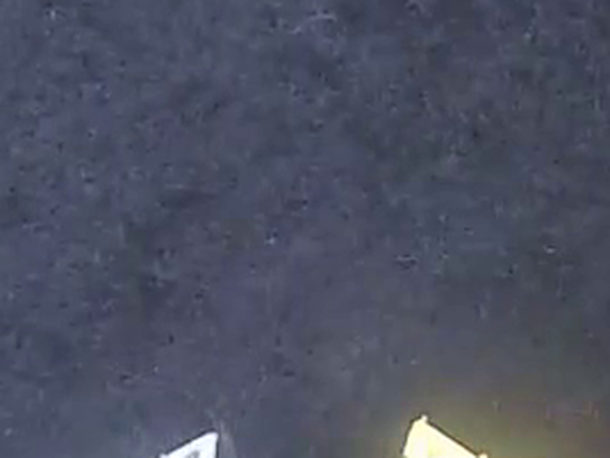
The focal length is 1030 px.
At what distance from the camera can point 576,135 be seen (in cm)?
17.3

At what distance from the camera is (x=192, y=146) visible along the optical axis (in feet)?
0.52

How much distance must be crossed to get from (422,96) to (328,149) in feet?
0.06

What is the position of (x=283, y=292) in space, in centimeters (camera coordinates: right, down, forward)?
(-0.3, 1.0, 15.8)

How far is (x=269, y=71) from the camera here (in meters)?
0.16

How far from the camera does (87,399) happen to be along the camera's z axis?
0.15 meters

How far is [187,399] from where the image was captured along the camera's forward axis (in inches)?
6.00

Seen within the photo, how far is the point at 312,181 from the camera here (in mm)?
162

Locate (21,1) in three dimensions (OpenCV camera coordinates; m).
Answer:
(-0.042, -0.033, 0.158)

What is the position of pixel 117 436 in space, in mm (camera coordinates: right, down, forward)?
(-27, 30, 149)

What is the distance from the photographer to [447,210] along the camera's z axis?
166mm

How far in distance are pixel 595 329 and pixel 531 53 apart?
0.154ft

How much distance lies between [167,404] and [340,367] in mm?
27

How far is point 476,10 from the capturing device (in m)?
0.17

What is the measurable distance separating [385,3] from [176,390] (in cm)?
7.0

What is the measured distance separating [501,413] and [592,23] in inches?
2.66

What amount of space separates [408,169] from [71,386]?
0.203 ft

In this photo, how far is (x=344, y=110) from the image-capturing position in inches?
6.51
